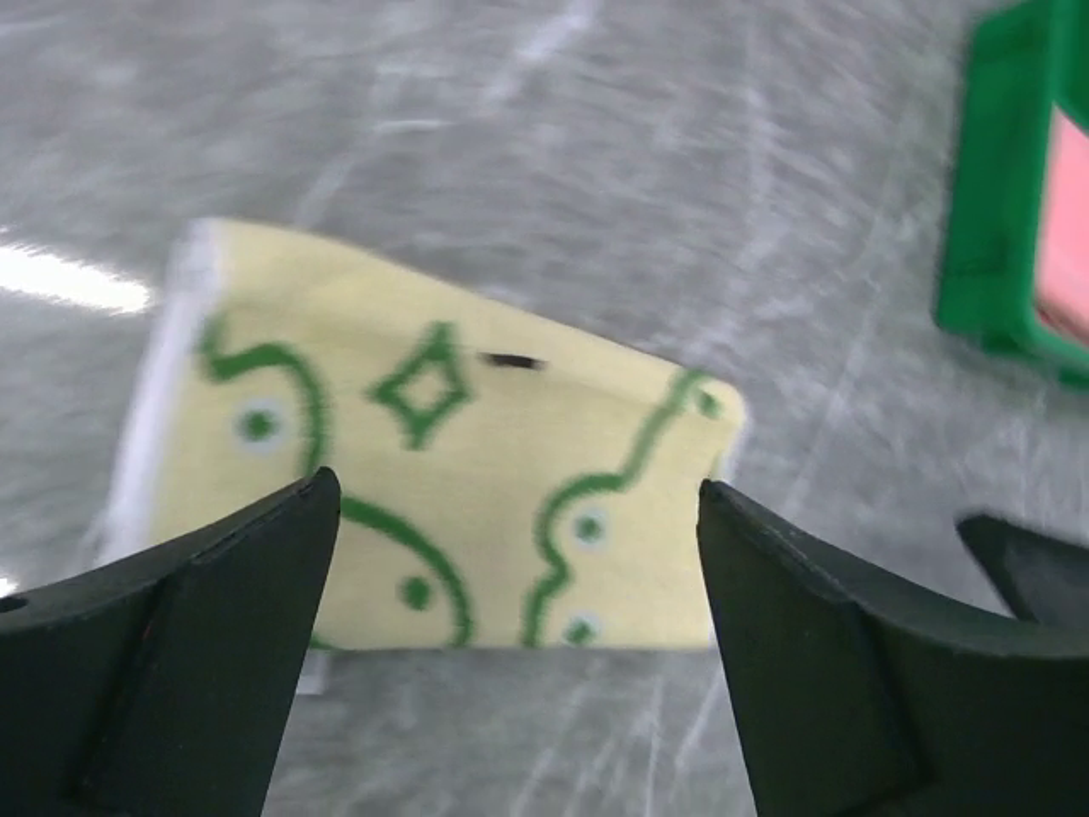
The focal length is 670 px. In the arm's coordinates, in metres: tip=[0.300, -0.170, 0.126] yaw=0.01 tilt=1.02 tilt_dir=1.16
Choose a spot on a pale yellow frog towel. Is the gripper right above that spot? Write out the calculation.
Pale yellow frog towel: pixel (519, 458)
Where the gripper would land: (371, 464)
Gap right in the picture ≈ 0.060 m
Gap up in the picture ≈ 0.000 m
Picture right, in the arm's axes = (cos(yaw), sin(yaw)) = (cos(0.01), sin(0.01)) = (1.000, 0.010)
Picture up, in the arm's axes = (-sin(yaw), cos(yaw)) = (-0.010, 1.000)
Move = gap right · picture right + gap up · picture up = 0.060 · (1.000, 0.010) + 0.000 · (-0.010, 1.000) = (0.060, 0.001) m
New position = tip + move = (0.300, -0.170) + (0.060, 0.001) = (0.360, -0.169) m
Length of the move = √(0.060² + 0.001²) = 0.060 m
Lined up (within 0.02 m)? 0.060 ≥ 0.02, so no
